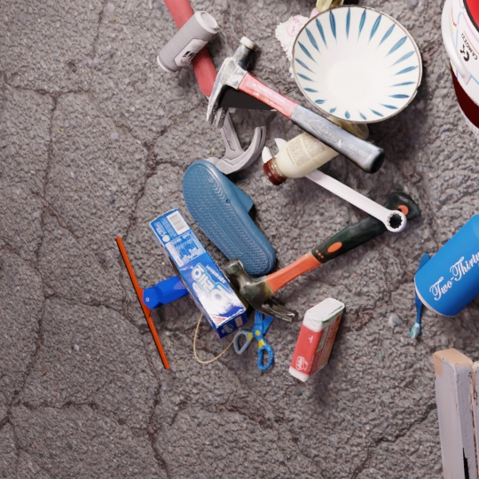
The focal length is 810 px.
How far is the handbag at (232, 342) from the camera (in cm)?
137.8
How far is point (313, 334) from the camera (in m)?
1.229
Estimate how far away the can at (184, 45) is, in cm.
125.8
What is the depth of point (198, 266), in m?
1.295
